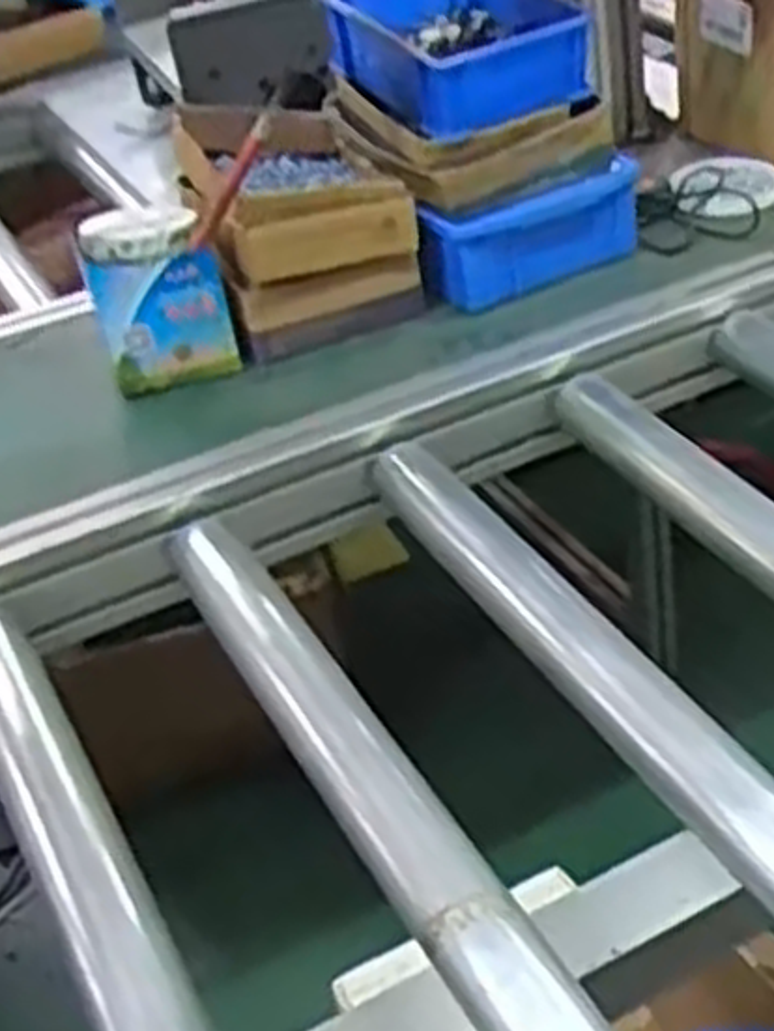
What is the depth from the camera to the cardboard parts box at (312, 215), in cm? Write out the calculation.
Edge pixels: (185, 201), (414, 201)
Physical size across the view ≈ 18.0 cm
Apparent size = 414 − 185 = 229 px
Focal length ≈ 1410 px
Distance = focal length × physical size / apparent size = 1410 × 18.0 / 229 = 110.8 cm
